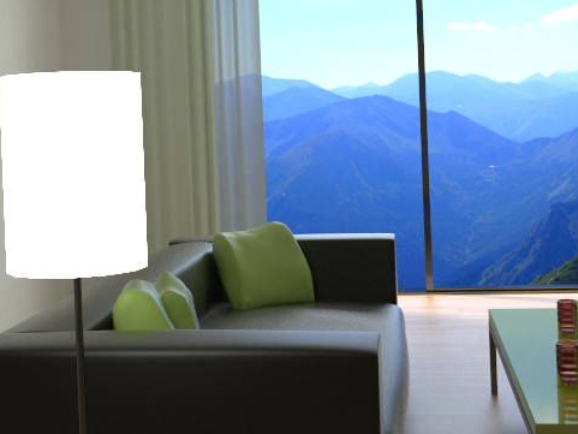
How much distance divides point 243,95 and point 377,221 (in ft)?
21.3

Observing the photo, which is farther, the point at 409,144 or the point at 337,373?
the point at 409,144

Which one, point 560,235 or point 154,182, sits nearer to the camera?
point 154,182

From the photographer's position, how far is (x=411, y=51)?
12985mm

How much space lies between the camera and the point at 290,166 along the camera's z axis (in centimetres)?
1309

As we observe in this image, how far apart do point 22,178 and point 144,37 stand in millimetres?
5052

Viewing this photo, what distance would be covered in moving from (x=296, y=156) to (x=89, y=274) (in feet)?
36.3

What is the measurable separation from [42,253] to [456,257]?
1140cm

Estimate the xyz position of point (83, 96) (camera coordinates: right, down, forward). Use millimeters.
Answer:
(-395, -231, 2023)

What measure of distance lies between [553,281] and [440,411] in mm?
9118

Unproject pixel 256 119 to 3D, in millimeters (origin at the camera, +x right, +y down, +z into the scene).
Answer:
(-212, -634, 6909)

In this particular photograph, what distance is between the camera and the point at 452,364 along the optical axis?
5.00 m

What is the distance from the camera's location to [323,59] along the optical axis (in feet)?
42.7

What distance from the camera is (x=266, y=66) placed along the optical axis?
1296 centimetres

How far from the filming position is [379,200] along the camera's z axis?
13163 millimetres

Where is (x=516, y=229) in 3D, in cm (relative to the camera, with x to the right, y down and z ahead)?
(273, 13, 1301)

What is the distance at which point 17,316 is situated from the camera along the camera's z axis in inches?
248

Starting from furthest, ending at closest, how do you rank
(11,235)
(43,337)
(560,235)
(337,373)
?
(560,235) > (43,337) > (337,373) > (11,235)

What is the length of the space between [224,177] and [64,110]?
497cm

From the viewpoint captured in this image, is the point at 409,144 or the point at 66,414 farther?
the point at 409,144

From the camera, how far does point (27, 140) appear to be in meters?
2.03

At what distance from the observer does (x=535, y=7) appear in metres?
12.7

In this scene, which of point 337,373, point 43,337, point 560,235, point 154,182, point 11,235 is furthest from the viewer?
point 560,235
